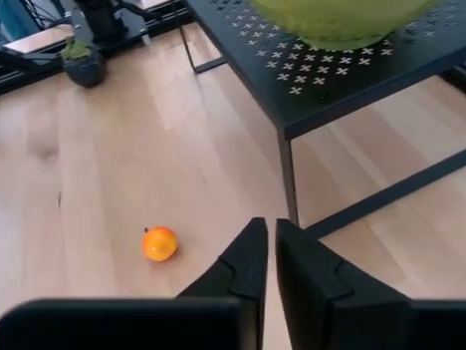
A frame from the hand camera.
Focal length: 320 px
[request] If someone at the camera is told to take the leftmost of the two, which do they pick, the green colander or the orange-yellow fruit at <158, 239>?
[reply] the orange-yellow fruit
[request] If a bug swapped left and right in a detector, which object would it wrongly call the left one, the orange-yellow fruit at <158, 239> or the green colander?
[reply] the green colander
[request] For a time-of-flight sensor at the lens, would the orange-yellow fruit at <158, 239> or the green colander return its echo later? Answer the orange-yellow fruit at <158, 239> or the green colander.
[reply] the orange-yellow fruit
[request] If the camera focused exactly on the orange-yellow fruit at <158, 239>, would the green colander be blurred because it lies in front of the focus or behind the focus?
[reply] in front of the focus
